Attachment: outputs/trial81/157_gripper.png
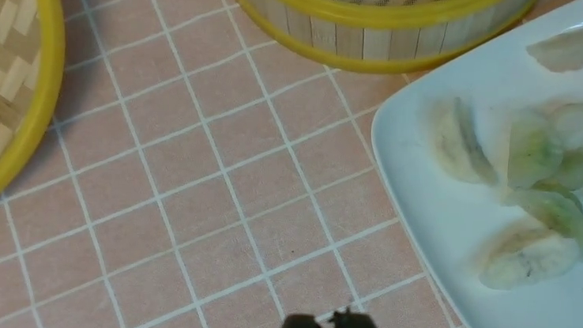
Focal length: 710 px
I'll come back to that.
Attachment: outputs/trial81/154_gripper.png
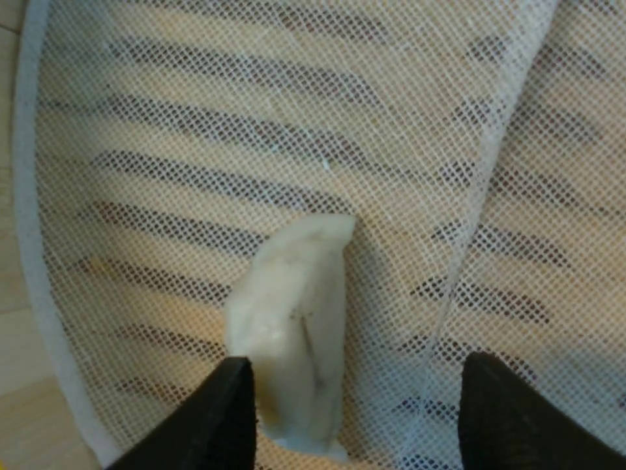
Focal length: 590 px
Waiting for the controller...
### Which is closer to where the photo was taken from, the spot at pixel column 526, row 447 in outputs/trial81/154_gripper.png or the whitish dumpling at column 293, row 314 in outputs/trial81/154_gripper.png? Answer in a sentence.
Weighing the spot at pixel column 526, row 447 in outputs/trial81/154_gripper.png against the whitish dumpling at column 293, row 314 in outputs/trial81/154_gripper.png for camera distance, the nearer is the spot at pixel column 526, row 447 in outputs/trial81/154_gripper.png.

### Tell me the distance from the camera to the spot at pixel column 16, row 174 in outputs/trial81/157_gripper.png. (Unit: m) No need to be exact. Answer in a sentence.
As far as I can tell, the spot at pixel column 16, row 174 in outputs/trial81/157_gripper.png is 0.47 m from the camera.

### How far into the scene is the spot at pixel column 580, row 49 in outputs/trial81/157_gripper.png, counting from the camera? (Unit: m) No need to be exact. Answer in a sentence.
Relative to the camera, the spot at pixel column 580, row 49 in outputs/trial81/157_gripper.png sits at a depth of 0.49 m.

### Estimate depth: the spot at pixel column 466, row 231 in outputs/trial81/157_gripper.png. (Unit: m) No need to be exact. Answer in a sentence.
In camera coordinates, the spot at pixel column 466, row 231 in outputs/trial81/157_gripper.png has a depth of 0.45 m.

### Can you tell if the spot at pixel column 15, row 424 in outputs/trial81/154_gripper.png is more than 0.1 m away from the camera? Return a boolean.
true

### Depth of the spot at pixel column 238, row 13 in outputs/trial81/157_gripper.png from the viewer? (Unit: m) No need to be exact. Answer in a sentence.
In camera coordinates, the spot at pixel column 238, row 13 in outputs/trial81/157_gripper.png has a depth of 0.53 m.

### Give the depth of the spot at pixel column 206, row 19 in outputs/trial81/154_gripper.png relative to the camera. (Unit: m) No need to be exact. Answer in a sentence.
Seen from the camera, the spot at pixel column 206, row 19 in outputs/trial81/154_gripper.png lies at a depth of 0.14 m.

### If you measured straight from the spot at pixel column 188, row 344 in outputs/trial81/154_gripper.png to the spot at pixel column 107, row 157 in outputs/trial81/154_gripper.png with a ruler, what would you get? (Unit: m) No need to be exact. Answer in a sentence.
The real-world distance between the spot at pixel column 188, row 344 in outputs/trial81/154_gripper.png and the spot at pixel column 107, row 157 in outputs/trial81/154_gripper.png is approximately 0.05 m.

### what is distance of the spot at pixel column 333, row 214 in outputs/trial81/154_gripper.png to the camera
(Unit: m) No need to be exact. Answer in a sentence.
The depth at the spot at pixel column 333, row 214 in outputs/trial81/154_gripper.png is 0.13 m.

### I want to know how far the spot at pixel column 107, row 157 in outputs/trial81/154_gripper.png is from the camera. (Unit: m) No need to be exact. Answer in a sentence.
The image puts the spot at pixel column 107, row 157 in outputs/trial81/154_gripper.png at a depth of 0.15 m.

